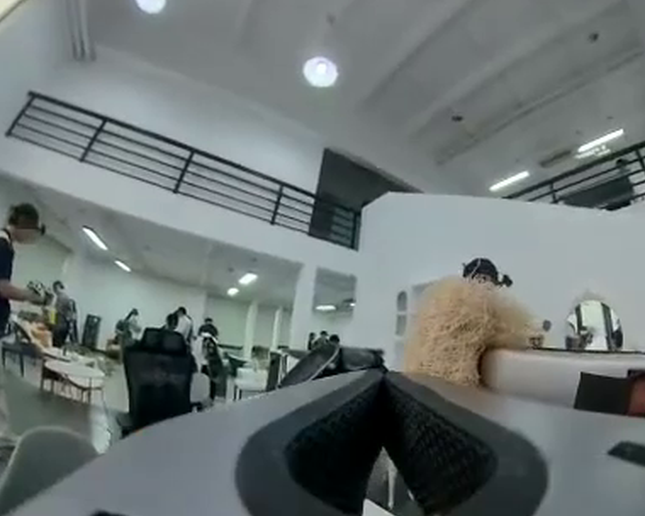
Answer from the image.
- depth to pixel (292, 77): 460 cm
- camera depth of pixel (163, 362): 165 cm
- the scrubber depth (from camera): 12 cm
